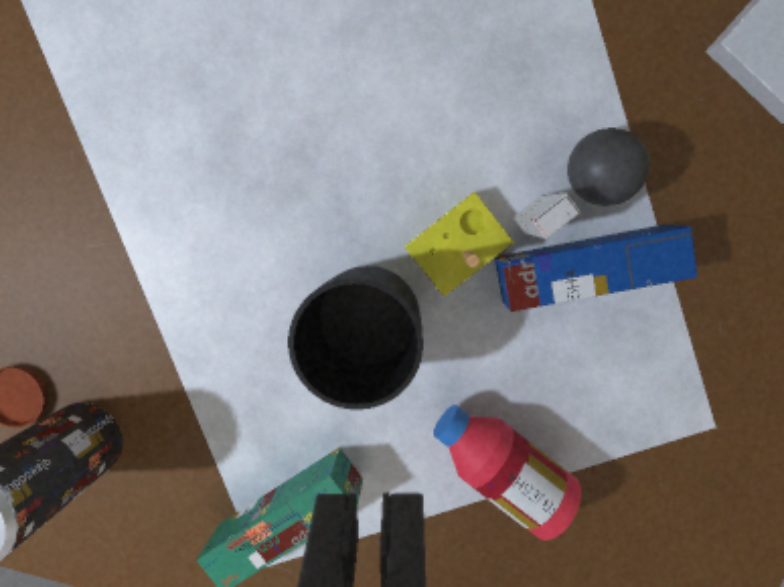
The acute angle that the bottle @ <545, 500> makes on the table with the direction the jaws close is 39°.
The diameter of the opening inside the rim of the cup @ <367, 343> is 83 mm.
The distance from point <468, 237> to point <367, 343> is 121 mm.
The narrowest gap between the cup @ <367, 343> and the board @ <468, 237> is 17 mm.
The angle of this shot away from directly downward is 11°.
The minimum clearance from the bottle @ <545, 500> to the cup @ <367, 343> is 53 mm.
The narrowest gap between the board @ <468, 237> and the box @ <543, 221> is 13 mm.
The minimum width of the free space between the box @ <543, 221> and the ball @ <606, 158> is 16 mm.
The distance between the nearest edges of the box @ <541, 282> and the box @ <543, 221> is 14 mm.
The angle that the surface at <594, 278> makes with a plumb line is 90°.
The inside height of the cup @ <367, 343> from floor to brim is 79 mm.
